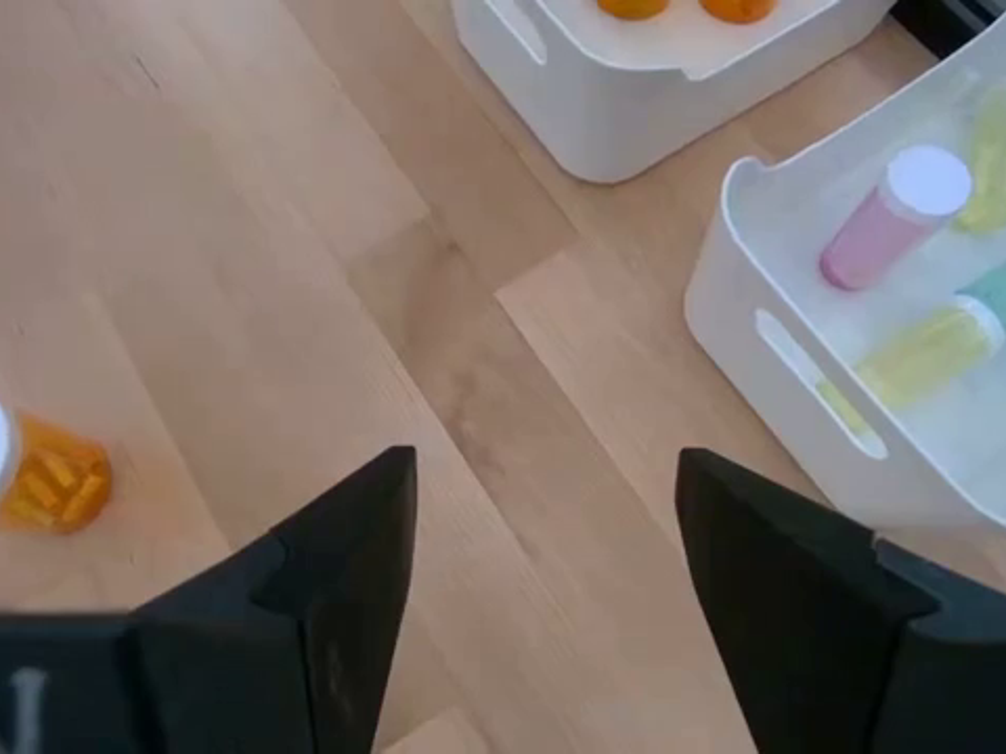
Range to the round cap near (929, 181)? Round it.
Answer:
23 centimeters.
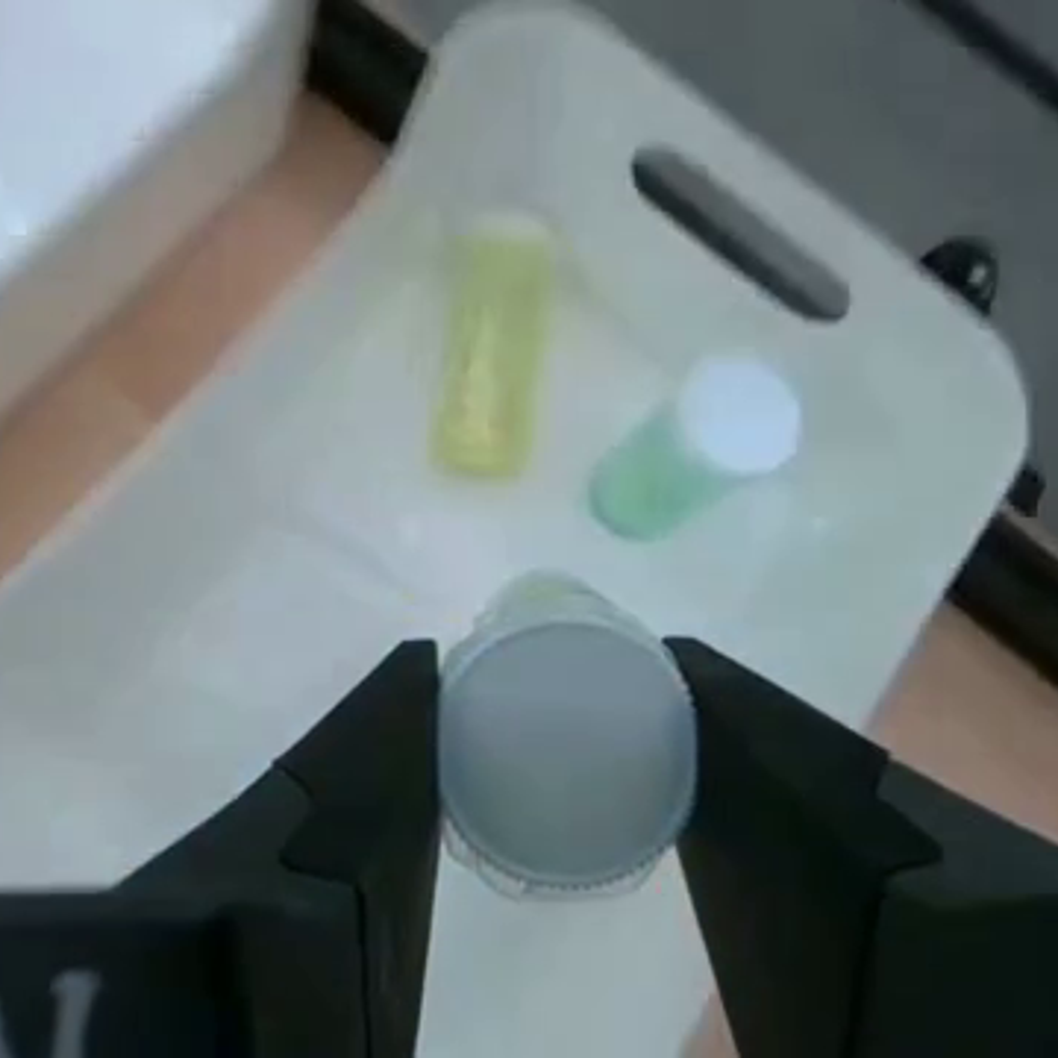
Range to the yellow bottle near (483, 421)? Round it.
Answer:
24 centimeters.
